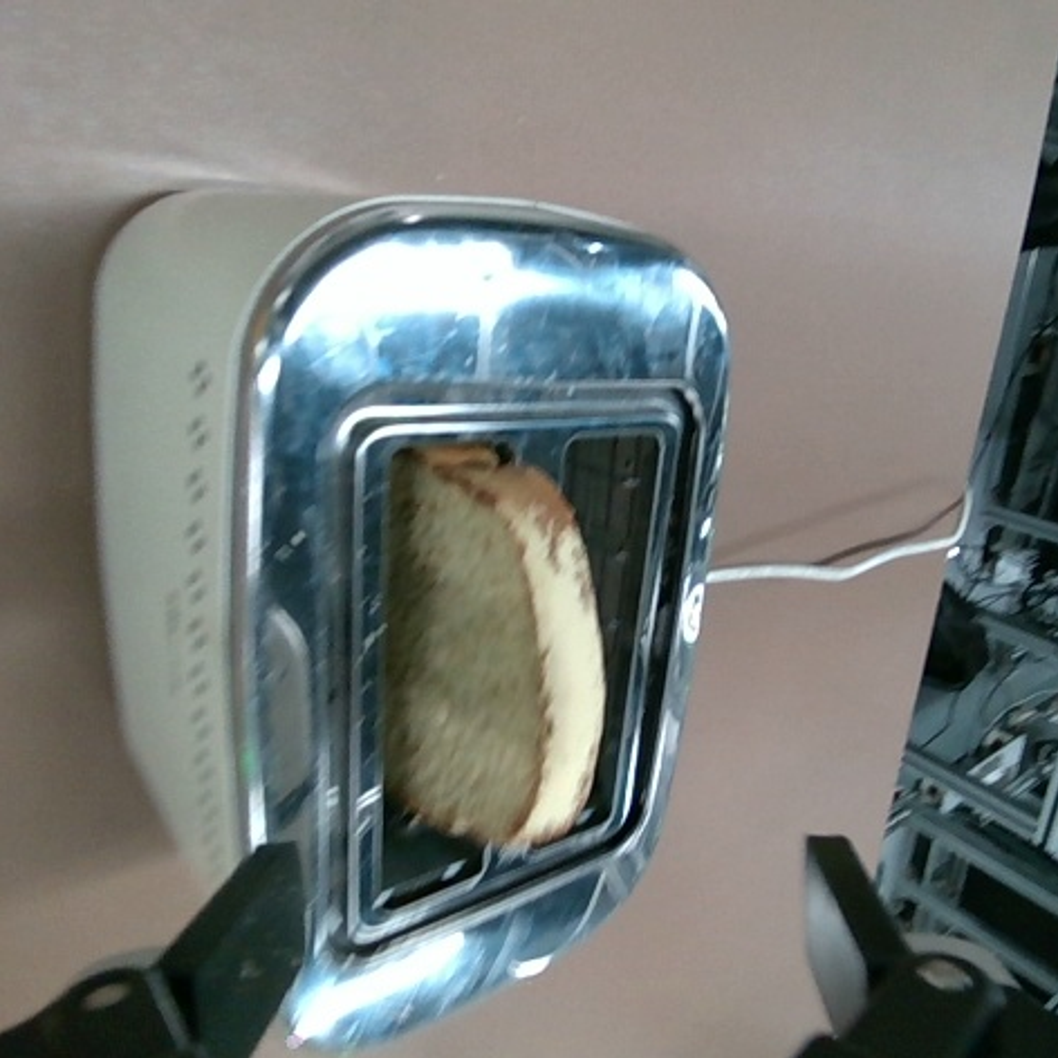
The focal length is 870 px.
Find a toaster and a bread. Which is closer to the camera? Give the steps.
Toaster: at (290, 337), depth ~ 18.2 cm
Bread: at (496, 693), depth ~ 21.9 cm
Compare the depths: 18.2 < 21.9
Answer: toaster
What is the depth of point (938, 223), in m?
0.62
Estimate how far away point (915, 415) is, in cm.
68.4
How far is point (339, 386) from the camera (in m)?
0.19
